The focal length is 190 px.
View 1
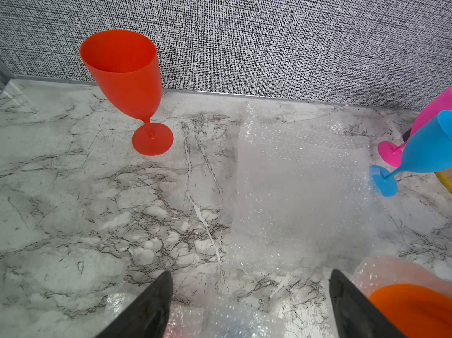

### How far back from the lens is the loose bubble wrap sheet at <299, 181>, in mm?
Around 374 millimetres

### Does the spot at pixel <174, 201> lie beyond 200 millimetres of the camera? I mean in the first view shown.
Yep

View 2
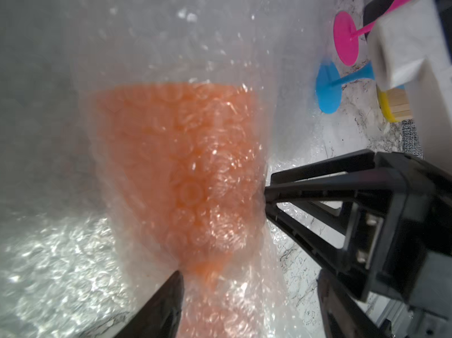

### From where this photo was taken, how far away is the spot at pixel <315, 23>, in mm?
Around 242 millimetres

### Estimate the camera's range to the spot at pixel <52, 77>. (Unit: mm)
Around 129 millimetres

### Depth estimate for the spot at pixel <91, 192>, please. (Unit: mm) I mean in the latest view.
Around 139 millimetres

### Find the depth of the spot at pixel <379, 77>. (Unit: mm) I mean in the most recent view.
Around 93 millimetres

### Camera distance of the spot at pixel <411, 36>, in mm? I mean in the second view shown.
Around 78 millimetres

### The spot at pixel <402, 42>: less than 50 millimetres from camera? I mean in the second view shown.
Nope

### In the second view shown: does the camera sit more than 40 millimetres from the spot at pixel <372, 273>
Yep

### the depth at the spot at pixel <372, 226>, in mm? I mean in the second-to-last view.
Around 341 millimetres

